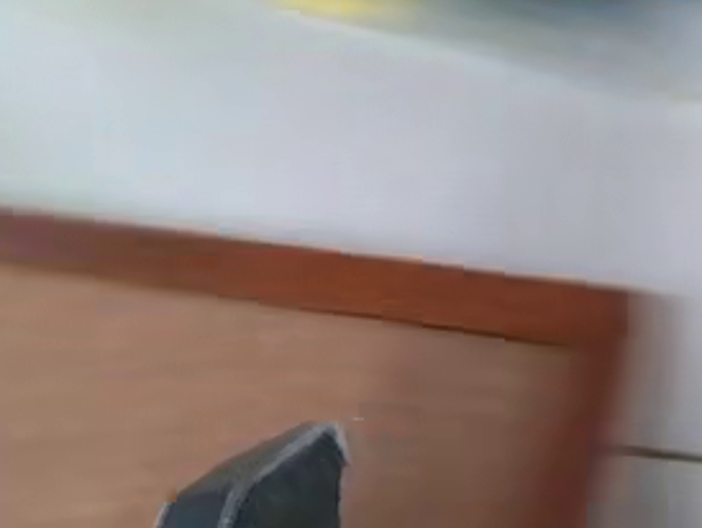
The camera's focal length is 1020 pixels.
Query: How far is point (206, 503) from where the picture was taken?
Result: About 7.8 cm from the camera.
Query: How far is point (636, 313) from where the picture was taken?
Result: About 21.7 cm from the camera.
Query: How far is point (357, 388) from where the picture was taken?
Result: About 21.3 cm from the camera.
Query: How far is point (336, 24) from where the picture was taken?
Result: About 31.3 cm from the camera.
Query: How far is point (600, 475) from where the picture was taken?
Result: About 19.1 cm from the camera.
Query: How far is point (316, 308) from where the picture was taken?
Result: About 23.0 cm from the camera.
